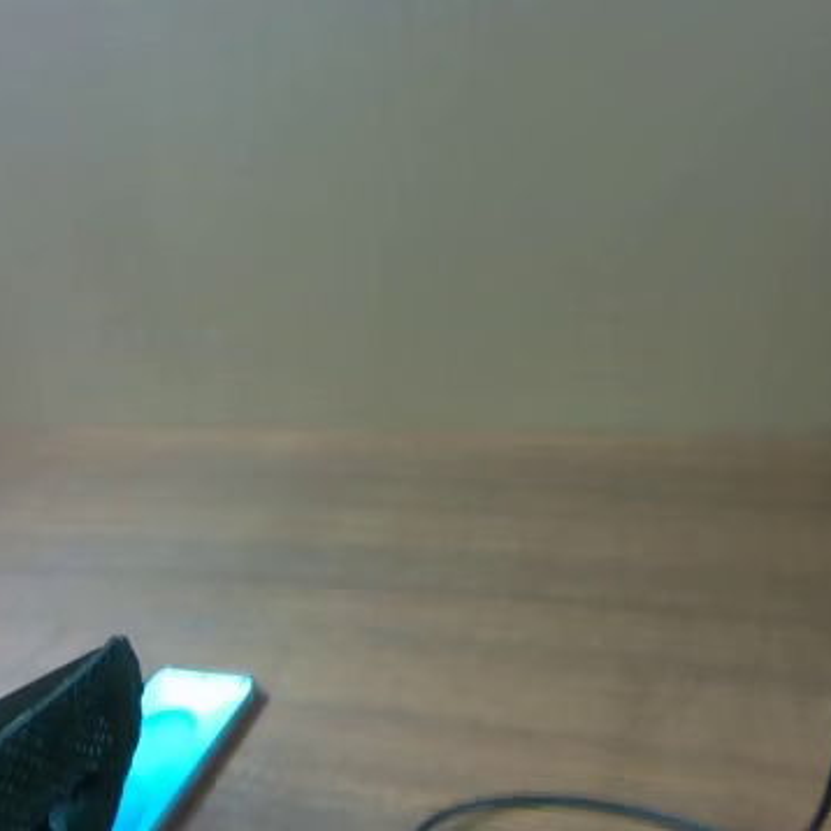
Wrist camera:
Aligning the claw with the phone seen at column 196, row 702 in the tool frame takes 17.0 cm left and 24.2 cm down.
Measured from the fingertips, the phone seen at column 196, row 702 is 37.6 cm away.
